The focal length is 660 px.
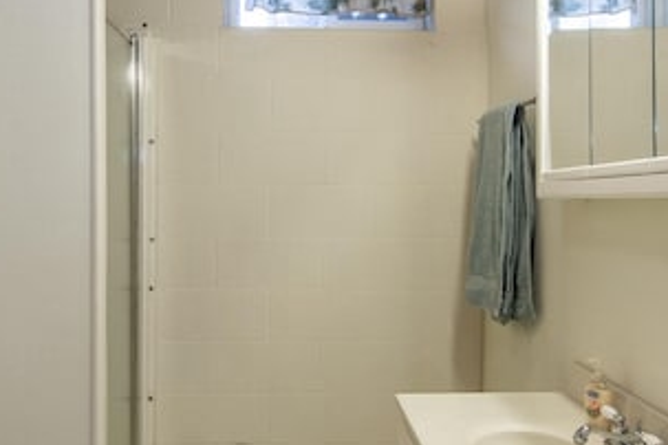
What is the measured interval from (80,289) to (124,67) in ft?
3.67

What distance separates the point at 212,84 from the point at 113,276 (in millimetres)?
854

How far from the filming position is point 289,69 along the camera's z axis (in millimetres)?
2625

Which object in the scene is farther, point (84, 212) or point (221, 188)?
point (221, 188)

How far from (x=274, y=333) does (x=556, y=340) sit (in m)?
1.14

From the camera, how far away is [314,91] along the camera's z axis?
2.64 metres

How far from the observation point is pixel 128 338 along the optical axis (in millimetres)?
2497

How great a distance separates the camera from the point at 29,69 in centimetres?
160

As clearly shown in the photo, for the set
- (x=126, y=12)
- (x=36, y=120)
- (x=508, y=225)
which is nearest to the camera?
(x=36, y=120)

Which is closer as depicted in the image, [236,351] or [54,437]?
[54,437]

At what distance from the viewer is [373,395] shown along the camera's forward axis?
2688 mm

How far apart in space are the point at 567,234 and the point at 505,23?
95 cm

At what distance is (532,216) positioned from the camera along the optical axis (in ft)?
6.95

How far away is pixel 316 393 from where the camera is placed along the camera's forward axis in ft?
8.78

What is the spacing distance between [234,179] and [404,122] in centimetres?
73

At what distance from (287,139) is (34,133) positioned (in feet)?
3.86

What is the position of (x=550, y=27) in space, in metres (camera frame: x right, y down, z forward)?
(0.58, -0.53, 1.77)

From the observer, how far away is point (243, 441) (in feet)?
8.74

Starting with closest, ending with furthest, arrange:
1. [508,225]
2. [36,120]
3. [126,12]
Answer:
[36,120] → [508,225] → [126,12]

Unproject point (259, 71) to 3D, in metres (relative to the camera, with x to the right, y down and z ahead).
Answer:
(-0.30, -0.61, 2.62)

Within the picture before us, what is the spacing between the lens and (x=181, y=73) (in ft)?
8.53

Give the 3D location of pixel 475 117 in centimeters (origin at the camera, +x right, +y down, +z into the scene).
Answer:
(57, -43, 268)

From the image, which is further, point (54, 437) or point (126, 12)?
point (126, 12)
